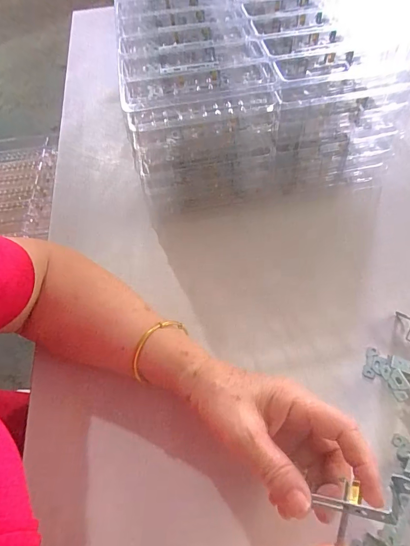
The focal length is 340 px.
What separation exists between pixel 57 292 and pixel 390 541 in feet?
1.167

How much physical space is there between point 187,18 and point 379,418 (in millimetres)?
569

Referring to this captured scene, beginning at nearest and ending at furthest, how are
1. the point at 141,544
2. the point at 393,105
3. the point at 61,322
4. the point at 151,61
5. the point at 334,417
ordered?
the point at 334,417 → the point at 141,544 → the point at 61,322 → the point at 393,105 → the point at 151,61

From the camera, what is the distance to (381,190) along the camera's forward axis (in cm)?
47.2

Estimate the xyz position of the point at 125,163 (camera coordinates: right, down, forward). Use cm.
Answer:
(-13.2, -18.0, 55.4)

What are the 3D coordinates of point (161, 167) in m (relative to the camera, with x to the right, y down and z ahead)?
(-0.054, -0.134, 0.423)

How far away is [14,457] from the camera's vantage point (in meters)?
0.239

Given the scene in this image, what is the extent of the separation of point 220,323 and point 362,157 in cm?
29.9

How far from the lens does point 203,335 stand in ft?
1.253

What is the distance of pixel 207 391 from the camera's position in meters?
0.276

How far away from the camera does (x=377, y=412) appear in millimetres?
322

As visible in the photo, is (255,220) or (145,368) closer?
(145,368)

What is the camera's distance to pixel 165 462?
1.045 ft

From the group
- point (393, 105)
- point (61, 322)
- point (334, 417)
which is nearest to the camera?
point (334, 417)

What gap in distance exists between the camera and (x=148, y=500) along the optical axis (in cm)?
30.7

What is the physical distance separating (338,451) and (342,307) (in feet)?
0.562

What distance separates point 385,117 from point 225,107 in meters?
0.203

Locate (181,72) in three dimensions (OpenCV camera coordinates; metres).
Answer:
(-0.028, -0.242, 0.400)

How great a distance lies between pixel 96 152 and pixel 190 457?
1.586ft

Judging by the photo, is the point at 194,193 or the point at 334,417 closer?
the point at 334,417

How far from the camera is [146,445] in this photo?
32.7cm

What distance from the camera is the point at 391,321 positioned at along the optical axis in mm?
369
